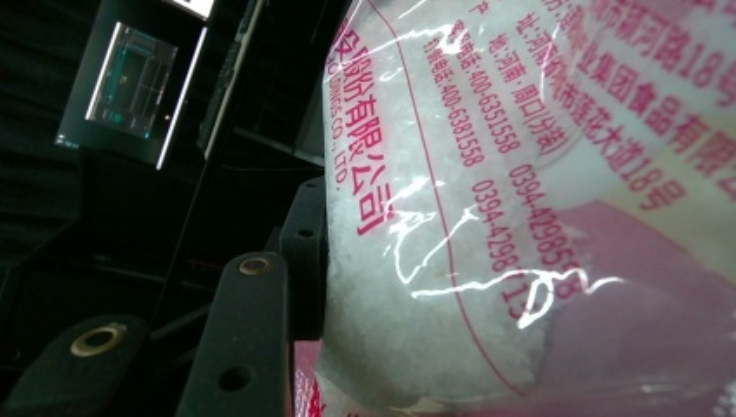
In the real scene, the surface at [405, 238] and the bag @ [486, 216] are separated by 1.6 centimeters, point to point.
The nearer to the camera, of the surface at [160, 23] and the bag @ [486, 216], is the bag @ [486, 216].
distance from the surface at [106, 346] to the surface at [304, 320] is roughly 3.8 centimeters
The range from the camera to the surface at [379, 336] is 7.3 centimeters.
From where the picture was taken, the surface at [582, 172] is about 6.5 centimeters away.
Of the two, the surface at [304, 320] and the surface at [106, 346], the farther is the surface at [304, 320].
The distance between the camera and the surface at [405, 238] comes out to 7.4 centimeters.
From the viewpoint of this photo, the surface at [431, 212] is 7.4 centimeters away.
